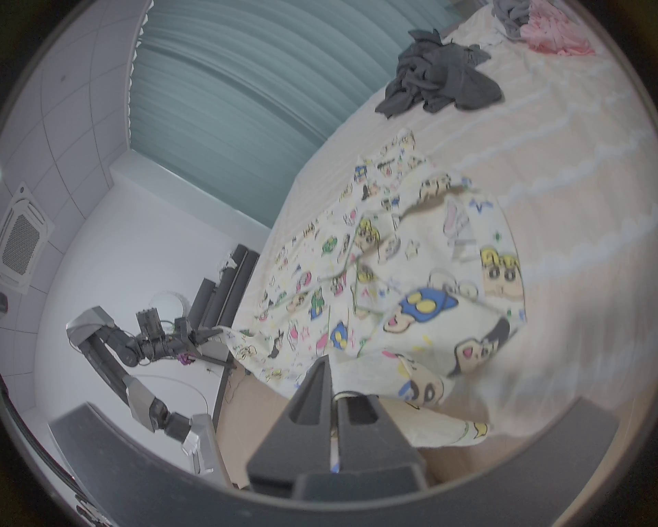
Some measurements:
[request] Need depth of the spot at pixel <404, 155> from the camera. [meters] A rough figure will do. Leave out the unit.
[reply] 0.23
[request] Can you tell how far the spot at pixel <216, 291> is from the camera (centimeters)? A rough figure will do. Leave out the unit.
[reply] 201
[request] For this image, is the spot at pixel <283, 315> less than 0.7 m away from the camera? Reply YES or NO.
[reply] YES
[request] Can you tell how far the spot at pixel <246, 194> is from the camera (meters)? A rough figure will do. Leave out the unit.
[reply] 2.16
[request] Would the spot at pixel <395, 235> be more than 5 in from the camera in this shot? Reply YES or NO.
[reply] YES
